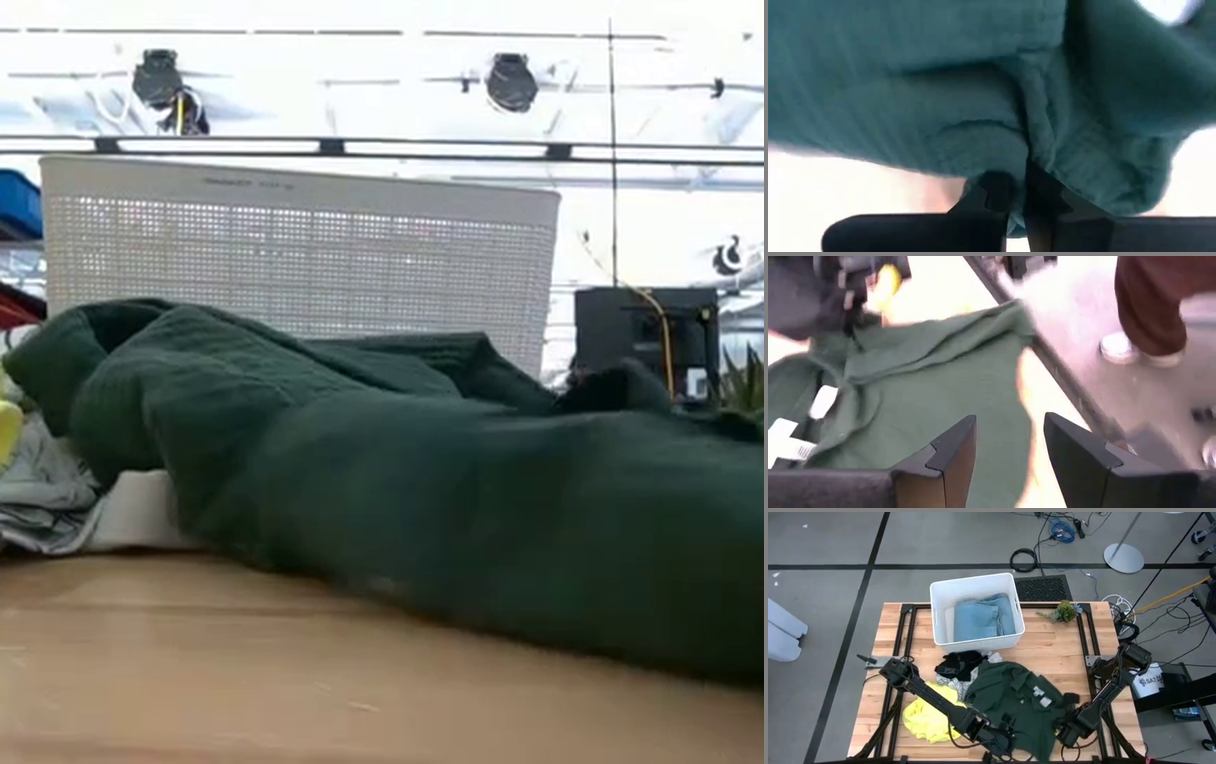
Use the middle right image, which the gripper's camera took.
The straight-line distance between the gripper tips and the green cloth @ 929,376 is 18.2 cm.
